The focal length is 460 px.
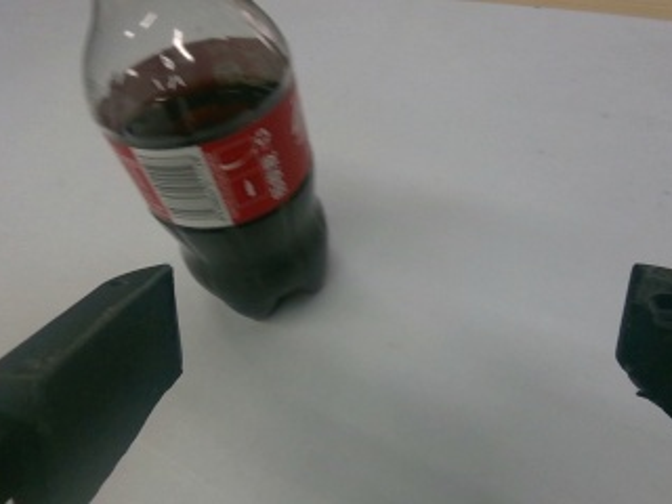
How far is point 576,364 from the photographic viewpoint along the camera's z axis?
177 mm

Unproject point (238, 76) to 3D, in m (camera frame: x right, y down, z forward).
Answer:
(-0.029, -0.053, 0.139)

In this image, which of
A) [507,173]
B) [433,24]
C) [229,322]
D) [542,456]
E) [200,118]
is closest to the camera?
[200,118]

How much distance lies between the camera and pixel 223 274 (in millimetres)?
183

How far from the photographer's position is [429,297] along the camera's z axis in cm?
20.5

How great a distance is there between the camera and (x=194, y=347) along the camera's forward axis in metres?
0.203

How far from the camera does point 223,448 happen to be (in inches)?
6.86

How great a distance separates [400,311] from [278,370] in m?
0.058

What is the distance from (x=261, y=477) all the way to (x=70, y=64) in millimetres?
383

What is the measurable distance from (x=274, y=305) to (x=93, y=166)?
0.572 feet

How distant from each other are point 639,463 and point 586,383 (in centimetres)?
3.1

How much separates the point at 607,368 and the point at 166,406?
0.176 m

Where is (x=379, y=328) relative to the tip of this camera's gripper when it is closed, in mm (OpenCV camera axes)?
(5, 27, 86)

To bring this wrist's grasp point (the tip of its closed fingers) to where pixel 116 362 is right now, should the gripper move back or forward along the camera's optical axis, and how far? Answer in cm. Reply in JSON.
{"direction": "back", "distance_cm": 3.9}

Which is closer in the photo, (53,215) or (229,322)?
(229,322)

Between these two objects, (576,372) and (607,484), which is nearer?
(607,484)

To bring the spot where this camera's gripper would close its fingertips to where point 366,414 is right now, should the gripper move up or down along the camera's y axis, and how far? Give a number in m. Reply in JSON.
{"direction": "down", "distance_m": 0.056}

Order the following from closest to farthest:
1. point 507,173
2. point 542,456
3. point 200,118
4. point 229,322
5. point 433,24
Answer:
point 200,118
point 542,456
point 229,322
point 507,173
point 433,24

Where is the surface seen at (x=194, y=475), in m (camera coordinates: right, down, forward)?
(-0.052, 0.082, 0.169)

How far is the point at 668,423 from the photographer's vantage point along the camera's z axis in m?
0.159

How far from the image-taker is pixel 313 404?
7.11 inches

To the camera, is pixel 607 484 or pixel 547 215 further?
pixel 547 215

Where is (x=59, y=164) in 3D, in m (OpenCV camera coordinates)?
(-0.178, -0.056, 0.301)

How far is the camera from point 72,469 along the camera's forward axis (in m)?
0.064

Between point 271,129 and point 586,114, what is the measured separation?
0.221m

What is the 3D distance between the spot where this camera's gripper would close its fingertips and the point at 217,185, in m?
0.071

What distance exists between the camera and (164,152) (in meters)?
0.141
